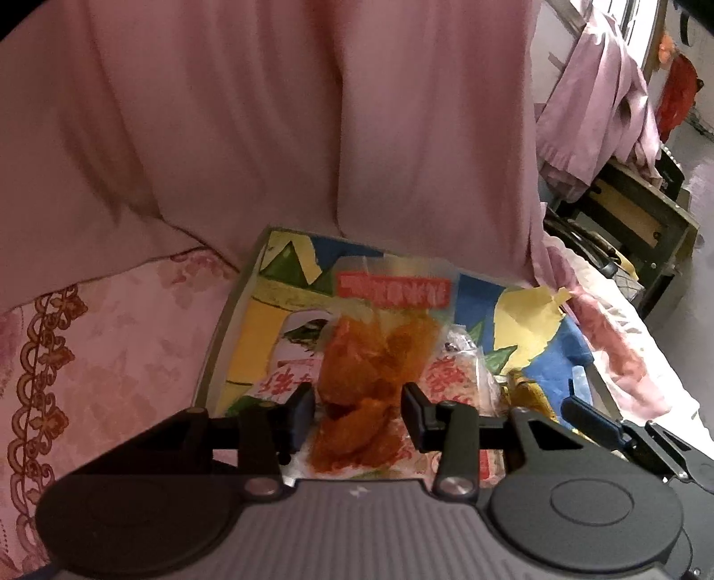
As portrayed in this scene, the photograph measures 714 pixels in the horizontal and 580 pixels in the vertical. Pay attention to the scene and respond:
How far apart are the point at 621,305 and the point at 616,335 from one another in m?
0.08

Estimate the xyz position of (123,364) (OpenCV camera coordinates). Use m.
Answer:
(-0.156, 0.035, 0.177)

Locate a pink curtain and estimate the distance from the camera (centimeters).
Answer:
(268, 134), 31.8 centimeters

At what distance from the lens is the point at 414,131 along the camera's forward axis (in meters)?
0.36

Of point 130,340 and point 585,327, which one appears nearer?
point 130,340

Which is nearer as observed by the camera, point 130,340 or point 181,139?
point 130,340

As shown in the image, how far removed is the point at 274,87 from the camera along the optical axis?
285 millimetres

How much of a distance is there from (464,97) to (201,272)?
0.37 m

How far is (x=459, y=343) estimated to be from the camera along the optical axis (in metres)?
0.25

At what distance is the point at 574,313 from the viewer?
405 millimetres

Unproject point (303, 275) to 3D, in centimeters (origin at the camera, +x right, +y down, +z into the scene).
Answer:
(-5.3, -3.4, 31.1)

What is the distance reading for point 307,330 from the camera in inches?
9.16

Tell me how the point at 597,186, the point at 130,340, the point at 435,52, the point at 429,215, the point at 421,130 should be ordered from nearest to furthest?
the point at 130,340
the point at 435,52
the point at 421,130
the point at 429,215
the point at 597,186

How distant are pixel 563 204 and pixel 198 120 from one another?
896 mm

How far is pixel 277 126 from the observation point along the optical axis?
316 mm

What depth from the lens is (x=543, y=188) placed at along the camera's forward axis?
0.72 m

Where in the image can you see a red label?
(394, 290)

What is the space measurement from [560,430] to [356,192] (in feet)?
1.22

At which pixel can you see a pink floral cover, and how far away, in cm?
[112, 339], 18.5 cm

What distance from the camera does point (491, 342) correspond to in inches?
12.81

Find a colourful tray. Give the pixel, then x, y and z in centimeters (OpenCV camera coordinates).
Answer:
(250, 321), at (-8.6, 0.9, 25.2)
